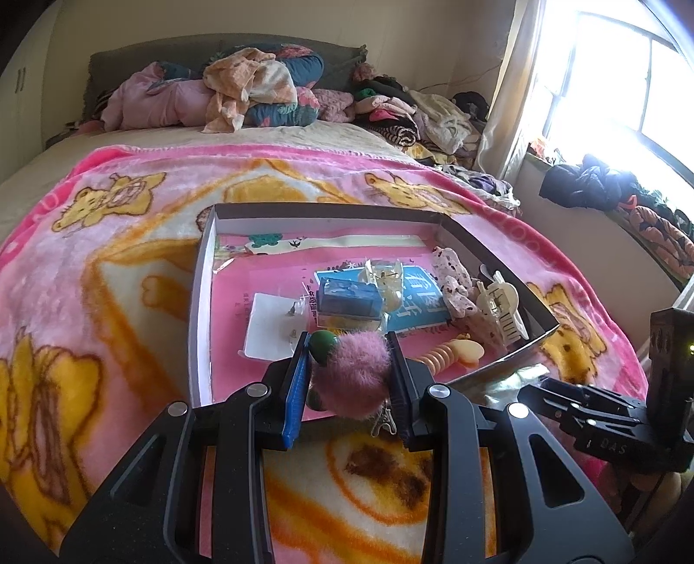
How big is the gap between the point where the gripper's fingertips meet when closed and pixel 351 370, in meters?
0.034

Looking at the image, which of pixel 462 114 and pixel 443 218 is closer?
pixel 443 218

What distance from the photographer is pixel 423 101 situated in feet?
5.056

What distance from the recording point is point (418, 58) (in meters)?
1.686

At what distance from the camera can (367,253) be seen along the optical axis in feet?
0.959

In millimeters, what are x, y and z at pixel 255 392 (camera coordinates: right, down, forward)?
(-29, 37, 76)

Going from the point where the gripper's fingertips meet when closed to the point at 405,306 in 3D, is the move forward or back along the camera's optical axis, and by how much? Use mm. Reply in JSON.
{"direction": "forward", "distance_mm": 101}

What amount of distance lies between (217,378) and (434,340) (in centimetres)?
16.6

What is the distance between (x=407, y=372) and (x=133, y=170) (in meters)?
0.564

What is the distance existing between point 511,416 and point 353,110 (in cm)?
180.7

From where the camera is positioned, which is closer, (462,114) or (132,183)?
(132,183)

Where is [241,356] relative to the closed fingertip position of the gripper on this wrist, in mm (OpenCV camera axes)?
(-64, 14, 19)

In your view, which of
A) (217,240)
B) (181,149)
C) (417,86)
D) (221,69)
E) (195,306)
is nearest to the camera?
(195,306)

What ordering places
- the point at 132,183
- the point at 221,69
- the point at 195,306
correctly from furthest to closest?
the point at 221,69, the point at 132,183, the point at 195,306

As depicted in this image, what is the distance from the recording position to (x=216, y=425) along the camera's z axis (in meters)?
0.066

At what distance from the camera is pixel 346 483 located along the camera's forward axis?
11.2 cm

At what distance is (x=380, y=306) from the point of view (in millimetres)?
176

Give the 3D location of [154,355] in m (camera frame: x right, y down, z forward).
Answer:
(-0.130, 0.054, 0.141)

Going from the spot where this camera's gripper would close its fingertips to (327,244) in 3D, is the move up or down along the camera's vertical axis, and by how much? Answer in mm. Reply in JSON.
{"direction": "up", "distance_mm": 69}

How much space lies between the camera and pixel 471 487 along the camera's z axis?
0.133 feet

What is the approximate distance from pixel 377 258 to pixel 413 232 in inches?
3.62

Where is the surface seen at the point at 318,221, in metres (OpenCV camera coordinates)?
(-0.032, -0.062, 0.300)

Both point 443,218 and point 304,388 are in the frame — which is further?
point 443,218

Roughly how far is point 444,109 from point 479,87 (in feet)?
1.881

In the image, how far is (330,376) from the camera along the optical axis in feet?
0.323

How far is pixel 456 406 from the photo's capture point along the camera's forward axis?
0.069m

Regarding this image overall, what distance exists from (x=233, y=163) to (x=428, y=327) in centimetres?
44.1
